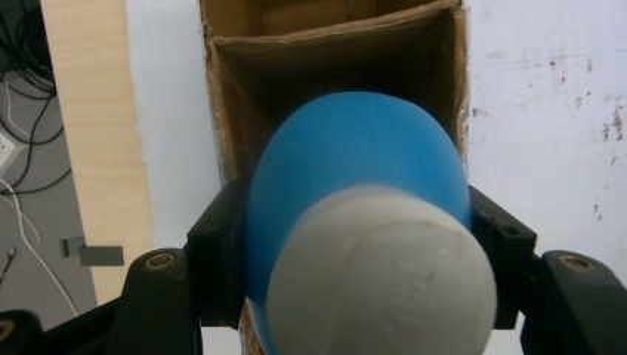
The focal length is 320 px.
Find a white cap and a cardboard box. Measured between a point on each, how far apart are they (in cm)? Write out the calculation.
White cap: pixel (382, 287), depth: about 5.3 cm
Cardboard box: pixel (296, 49), depth: about 13.5 cm
Gap across the image: about 7.5 cm
Depth gap = 13.5 - 5.3 = 8.2 cm
Total distance = sqrt(gap across the image^2 + depth gap^2) = sqrt(7.5^2 + 8.2^2) = 11.1 cm
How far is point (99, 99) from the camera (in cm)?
29.1
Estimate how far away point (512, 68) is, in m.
0.275
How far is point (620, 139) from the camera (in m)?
0.280
